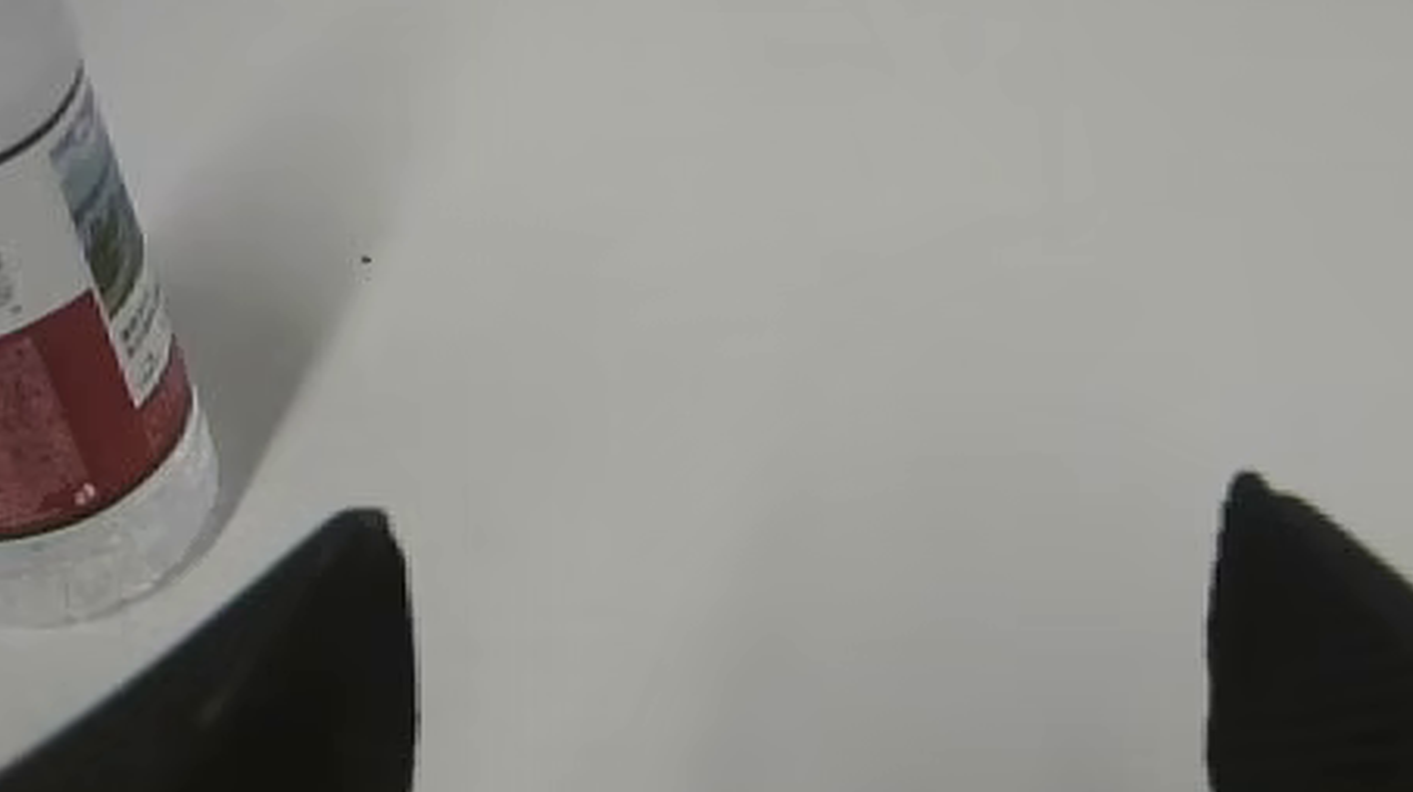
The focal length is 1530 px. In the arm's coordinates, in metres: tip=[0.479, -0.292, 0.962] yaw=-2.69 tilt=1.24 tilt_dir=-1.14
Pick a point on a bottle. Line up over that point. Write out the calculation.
Bottle: pixel (4, 378)
Going straight down, the gripper lands: below the image
Gap right in the image ≈ -0.137 m
Gap up in the image ≈ 0.127 m
Image right, in the arm's axes = (cos(yaw), sin(yaw)) = (cos(-2.69), sin(-2.69)) = (-0.900, -0.436)
Image up, in the arm's axes = (-sin(yaw), cos(yaw)) = (0.436, -0.900)
Move = gap right * image right + gap up * image up = -0.137 * (-0.900, -0.436) + 0.127 * (0.436, -0.900) = (0.179, -0.055) m
Target = tip + move = (0.479, -0.292) + (0.179, -0.055) = (0.658, -0.347) m
Distance to move = sqrt(0.179^2 + (-0.055)^2) = 0.187 m
Lined up before moving (within 0.02 m)? 0.187 >= 0.02, so no
